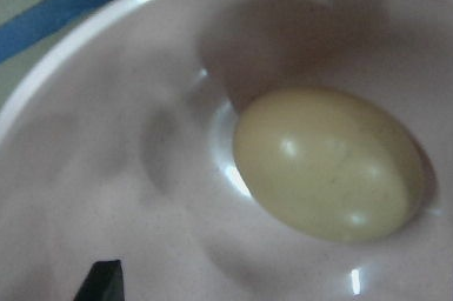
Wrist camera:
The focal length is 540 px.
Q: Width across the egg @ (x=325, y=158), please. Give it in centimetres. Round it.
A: 6
